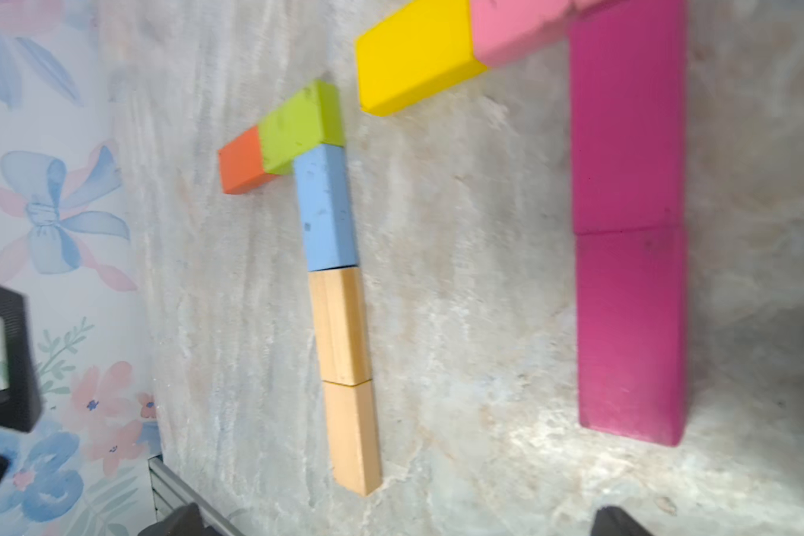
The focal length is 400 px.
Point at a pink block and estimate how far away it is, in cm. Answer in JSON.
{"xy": [629, 266], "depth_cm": 12.0}
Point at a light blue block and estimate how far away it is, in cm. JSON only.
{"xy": [321, 167], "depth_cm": 21.3}
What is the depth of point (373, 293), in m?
0.218
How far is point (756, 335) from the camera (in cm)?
11.4
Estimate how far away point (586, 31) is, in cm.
12.0
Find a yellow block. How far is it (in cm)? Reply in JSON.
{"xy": [416, 51], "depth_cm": 16.3}
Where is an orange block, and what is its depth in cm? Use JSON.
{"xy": [242, 162], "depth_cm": 26.6}
